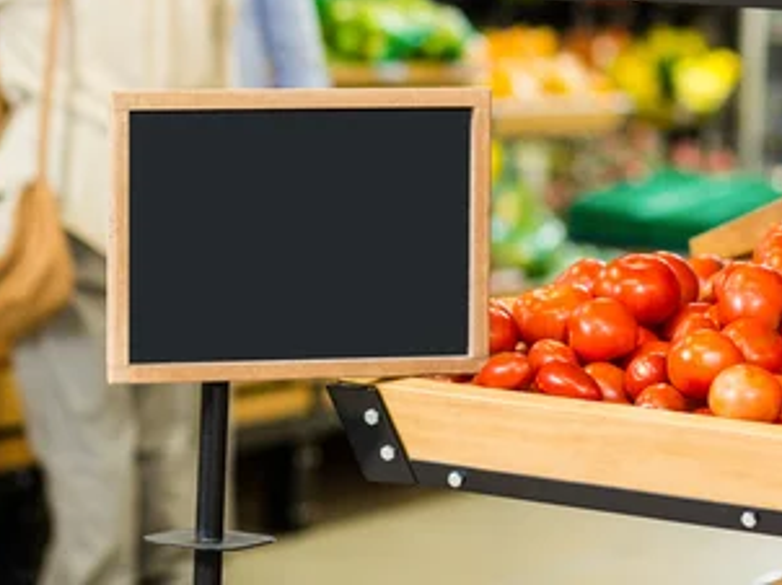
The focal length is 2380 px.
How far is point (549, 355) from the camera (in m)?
2.41
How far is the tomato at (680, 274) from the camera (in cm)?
257.4
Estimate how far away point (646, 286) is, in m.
2.50
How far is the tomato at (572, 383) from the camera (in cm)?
235.9
